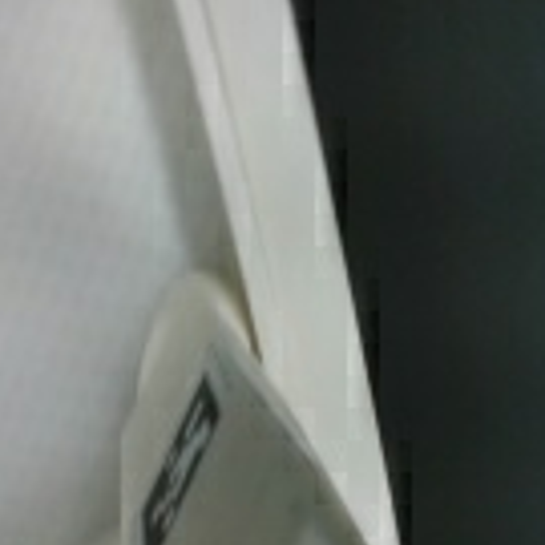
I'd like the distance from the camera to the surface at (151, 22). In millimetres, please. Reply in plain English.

The distance from the camera to the surface at (151, 22) comes out to 182 mm.

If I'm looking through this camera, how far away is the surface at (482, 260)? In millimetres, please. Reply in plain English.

From the lens, the surface at (482, 260) is about 205 mm away.

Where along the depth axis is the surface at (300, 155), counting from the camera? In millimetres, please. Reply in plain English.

The camera is separated from the surface at (300, 155) by 166 mm.

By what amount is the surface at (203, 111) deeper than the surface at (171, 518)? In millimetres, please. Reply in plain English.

The front-to-back separation from the surface at (171, 518) back to the surface at (203, 111) is 54 mm.

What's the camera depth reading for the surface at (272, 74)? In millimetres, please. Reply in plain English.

In this image, the depth of the surface at (272, 74) is roughly 163 mm.

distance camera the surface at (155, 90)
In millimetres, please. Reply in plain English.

The surface at (155, 90) is at a depth of 184 mm.

